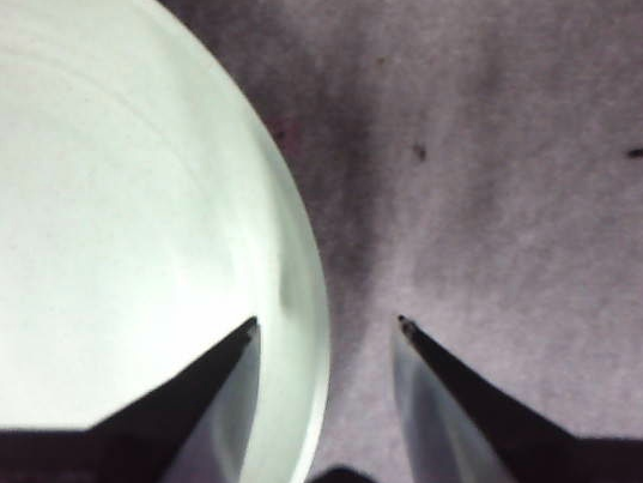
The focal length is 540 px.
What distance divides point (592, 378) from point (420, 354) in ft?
0.233

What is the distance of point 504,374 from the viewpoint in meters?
0.154

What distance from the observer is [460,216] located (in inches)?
5.75

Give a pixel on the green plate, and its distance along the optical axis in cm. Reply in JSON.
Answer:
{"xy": [97, 179], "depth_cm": 15.7}

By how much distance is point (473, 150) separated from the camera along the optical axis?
0.142 meters

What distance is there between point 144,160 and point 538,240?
0.365ft

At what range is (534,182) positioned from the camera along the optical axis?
0.141m

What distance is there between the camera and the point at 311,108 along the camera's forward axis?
145mm

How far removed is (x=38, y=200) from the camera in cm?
16.1

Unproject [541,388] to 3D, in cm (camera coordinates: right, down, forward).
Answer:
(6.3, 4.2, 15.4)

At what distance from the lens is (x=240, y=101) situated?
13.8 cm

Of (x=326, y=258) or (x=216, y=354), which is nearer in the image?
(x=216, y=354)

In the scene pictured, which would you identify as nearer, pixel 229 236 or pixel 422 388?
pixel 422 388

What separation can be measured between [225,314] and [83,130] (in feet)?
0.218

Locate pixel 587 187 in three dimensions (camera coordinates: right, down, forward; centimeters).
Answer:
(7.0, -1.4, 14.0)

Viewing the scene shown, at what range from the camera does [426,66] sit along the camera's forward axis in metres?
0.138
